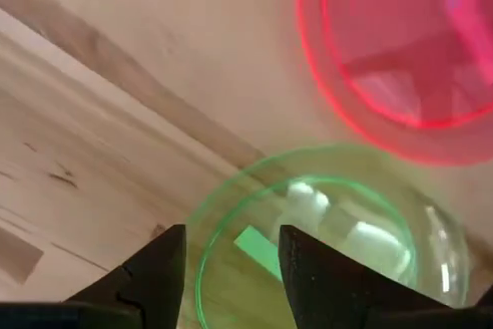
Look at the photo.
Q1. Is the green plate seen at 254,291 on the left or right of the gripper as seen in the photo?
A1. right

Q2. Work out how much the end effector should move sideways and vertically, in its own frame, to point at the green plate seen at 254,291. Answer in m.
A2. 0.015 m right, then 0.058 m down

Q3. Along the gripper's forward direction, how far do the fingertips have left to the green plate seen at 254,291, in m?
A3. 0.047 m

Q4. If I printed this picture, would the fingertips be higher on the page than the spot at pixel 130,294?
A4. yes

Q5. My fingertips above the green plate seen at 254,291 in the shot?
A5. yes

